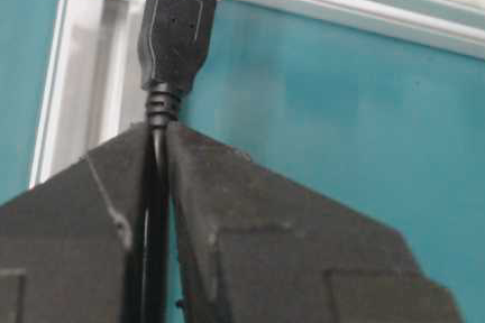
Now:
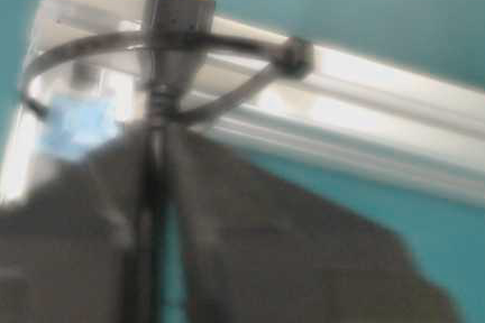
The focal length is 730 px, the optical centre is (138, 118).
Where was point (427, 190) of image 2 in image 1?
[440, 46]
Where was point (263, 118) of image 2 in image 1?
out of view
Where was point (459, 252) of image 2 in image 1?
[472, 105]
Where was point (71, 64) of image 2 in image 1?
out of view
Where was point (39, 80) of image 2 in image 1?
out of view
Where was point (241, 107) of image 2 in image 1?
out of view
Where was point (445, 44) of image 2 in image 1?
out of view
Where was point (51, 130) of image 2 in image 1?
out of view
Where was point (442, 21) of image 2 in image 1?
out of view
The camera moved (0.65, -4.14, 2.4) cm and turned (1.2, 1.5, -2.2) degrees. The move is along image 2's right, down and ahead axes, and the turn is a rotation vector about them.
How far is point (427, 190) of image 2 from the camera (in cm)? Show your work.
Same point in image 1: (440, 46)
Lens distortion: small
Without the rotation = (440, 46) rotated by (-1.2, -1.5, 2.2) degrees = (420, 73)
Disparity in y = 73 - 190 = -117 px
Pixels from centre = 73 - 118 = -45 px
Depth = (focal length * move down - pixels from centre * move ahead) / disparity = (730 * (-4.14) - (-45) * 2.4) / (-117) = (-3022.2 - (-108)) / (-117) = -2914.2 / (-117) = 24.9 cm
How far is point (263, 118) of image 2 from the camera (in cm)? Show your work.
Same point in image 1: out of view, so can't triangulate
Depth ≈ 21.6 cm
